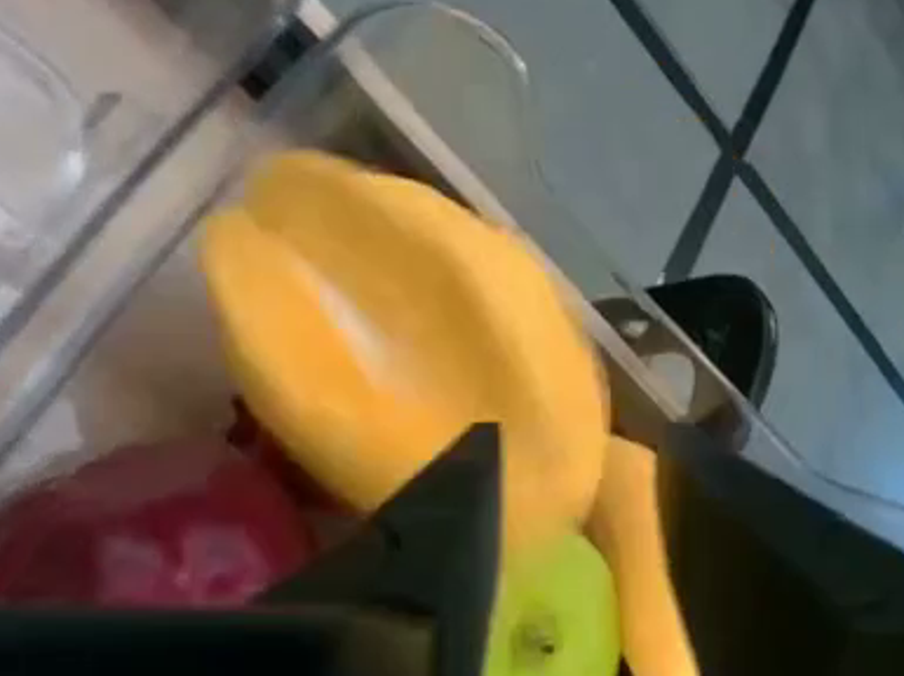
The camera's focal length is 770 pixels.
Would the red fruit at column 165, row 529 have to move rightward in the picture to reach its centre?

yes

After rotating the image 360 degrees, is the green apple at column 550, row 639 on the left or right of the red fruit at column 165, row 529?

right

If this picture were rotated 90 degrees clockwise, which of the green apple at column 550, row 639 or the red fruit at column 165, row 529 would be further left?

the green apple

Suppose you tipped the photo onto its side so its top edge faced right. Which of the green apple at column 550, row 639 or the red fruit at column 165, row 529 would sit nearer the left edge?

the green apple

